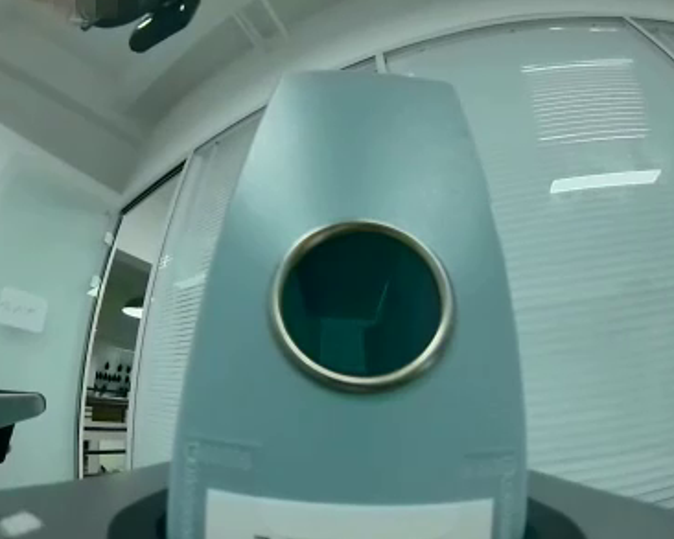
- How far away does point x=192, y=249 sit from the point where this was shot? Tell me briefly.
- Around 41.8 inches.
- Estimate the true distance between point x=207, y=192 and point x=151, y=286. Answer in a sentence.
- They're about 18.8 inches apart.
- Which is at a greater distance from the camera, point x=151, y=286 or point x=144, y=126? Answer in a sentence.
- Point x=144, y=126 is the farther one.
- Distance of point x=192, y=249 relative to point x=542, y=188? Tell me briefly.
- Roughly 45.6 inches.
